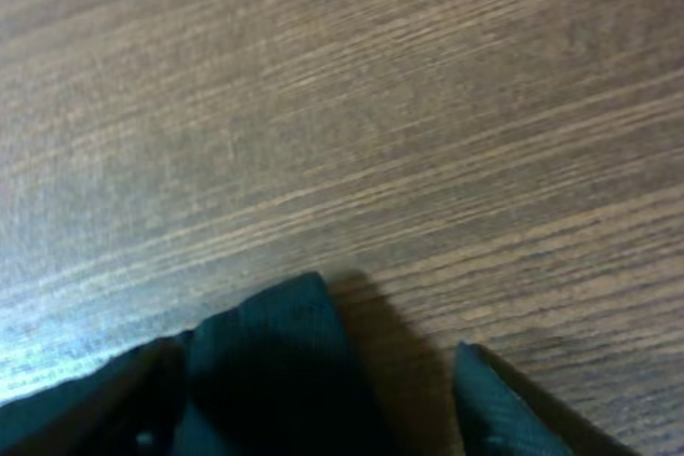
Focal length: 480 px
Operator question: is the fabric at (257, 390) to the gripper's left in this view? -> yes
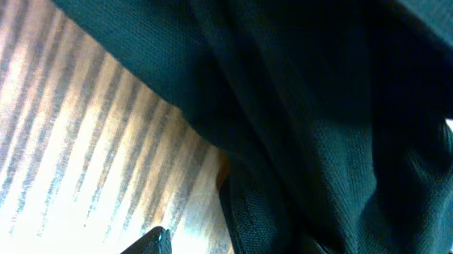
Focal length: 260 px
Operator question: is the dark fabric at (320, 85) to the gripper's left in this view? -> no
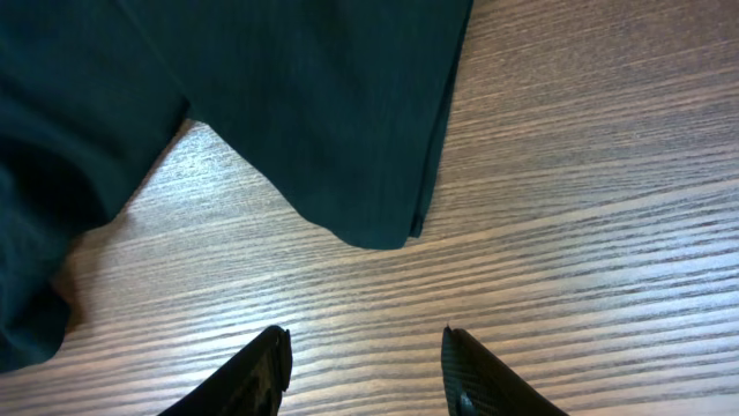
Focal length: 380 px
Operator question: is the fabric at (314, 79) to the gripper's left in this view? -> yes
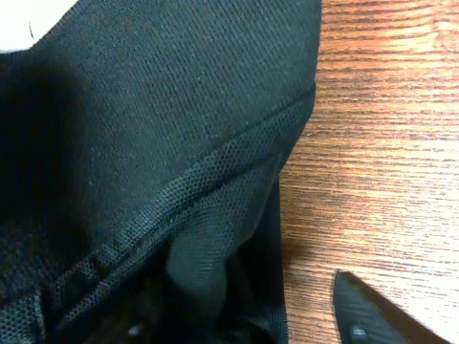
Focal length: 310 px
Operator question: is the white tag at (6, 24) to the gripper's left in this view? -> yes
